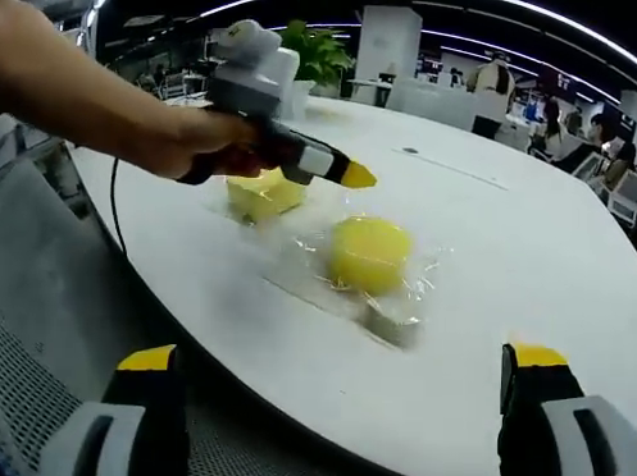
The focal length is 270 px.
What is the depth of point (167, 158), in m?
0.17
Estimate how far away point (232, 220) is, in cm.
31.7
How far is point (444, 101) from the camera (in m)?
1.11
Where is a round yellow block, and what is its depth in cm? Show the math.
Location: (368, 251)
Edge pixels: (359, 293), (377, 218)
Apparent span = sqrt((377 - 359)^2 + (293 - 218)^2) = 77 px
Physical span ≈ 7.5 cm
Distance from the camera = focal length * physical span / apparent span = 270 * 7.5 / 77 = 26.3 cm
